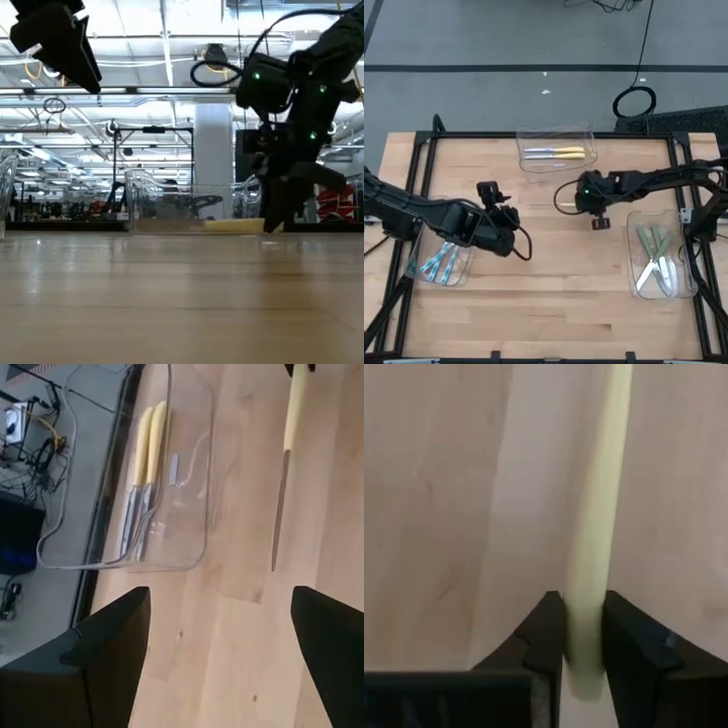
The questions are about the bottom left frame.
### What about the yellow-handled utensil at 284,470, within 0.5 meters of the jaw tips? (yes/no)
Yes.

